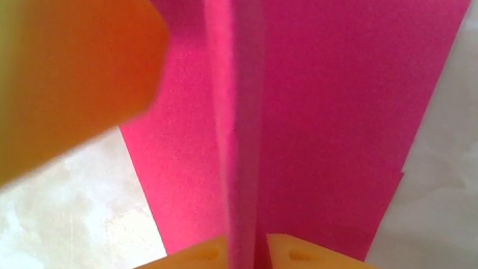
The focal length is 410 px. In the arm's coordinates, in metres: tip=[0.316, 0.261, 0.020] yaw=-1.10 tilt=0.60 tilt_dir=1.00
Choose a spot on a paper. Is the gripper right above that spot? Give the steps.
Paper: pixel (236, 54)
Where the gripper would land: (267, 241)
Offset right in the image: about -0.008 m
Offset up in the image: about 0.048 m
Image right, in the arm's axes = (cos(yaw), sin(yaw)) = (cos(-1.10), sin(-1.10)) = (0.454, -0.891)
Image up, in the arm's axes = (-sin(yaw), cos(yaw)) = (0.891, 0.454)
Move = offset right * image right + offset up * image up = -0.008 * (0.454, -0.891) + 0.048 * (0.891, 0.454) = (0.039, 0.029) m
Goal = tip + move = (0.316, 0.261) + (0.039, 0.029) = (0.355, 0.290) m
Distance to move = sqrt(0.039^2 + 0.029^2) = 0.049 m
Lined up (within 0.02 m)? 0.049 >= 0.02, so no
